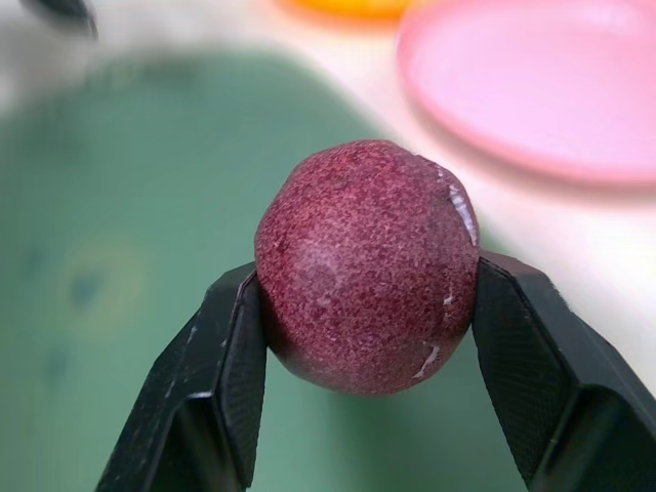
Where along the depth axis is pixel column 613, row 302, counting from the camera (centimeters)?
16.1 cm
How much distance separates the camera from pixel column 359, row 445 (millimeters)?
100 mm
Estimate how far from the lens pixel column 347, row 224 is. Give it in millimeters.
77 mm
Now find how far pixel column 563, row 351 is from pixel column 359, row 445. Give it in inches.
2.3 in
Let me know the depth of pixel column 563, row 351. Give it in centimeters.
6.1 cm
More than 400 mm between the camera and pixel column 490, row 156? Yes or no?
No
